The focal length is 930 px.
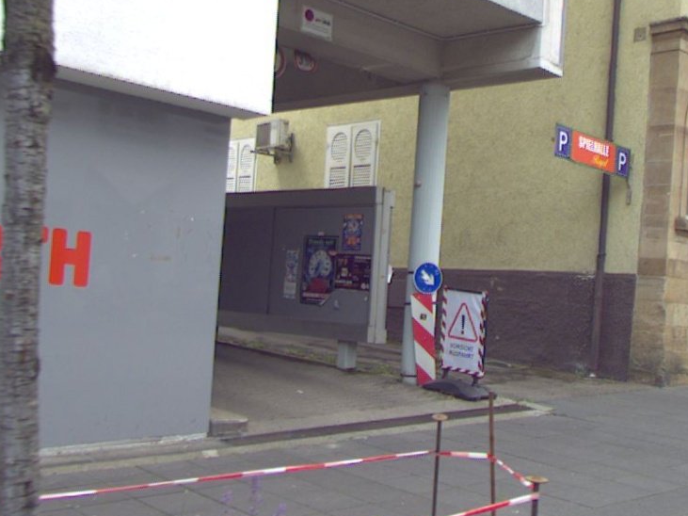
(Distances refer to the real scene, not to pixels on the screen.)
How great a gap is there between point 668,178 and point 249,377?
612 centimetres

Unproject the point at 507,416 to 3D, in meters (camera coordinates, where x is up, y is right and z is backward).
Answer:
(-1.47, 1.57, -9.03)

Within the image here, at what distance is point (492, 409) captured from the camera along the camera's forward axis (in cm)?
942

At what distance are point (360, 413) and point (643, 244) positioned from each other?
562cm

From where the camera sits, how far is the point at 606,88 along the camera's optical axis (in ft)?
42.9

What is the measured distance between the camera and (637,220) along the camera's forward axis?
12.5m

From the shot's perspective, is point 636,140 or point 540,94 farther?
point 540,94

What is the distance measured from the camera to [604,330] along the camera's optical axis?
1268 cm

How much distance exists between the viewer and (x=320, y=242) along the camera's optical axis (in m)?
11.7

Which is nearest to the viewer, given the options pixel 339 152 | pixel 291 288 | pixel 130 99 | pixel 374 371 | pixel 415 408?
pixel 130 99

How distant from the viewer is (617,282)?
41.5 ft

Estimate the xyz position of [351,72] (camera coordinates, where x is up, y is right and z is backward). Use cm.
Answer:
(219, 9, -1152)

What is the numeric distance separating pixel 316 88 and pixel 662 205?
15.5 ft

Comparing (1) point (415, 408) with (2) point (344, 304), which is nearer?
(1) point (415, 408)

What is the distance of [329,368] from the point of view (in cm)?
1098

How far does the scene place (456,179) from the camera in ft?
48.8

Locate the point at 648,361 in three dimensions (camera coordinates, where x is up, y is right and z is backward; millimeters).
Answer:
(-1278, 3923, -12166)

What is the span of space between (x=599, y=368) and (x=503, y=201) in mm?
2888

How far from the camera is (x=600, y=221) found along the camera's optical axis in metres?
13.0

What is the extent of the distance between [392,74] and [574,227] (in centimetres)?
383

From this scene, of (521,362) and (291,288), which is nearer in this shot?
(291,288)

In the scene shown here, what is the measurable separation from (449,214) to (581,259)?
251cm

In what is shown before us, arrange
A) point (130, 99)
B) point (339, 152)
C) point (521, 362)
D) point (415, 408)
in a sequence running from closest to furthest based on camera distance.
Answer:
point (130, 99) < point (415, 408) < point (521, 362) < point (339, 152)
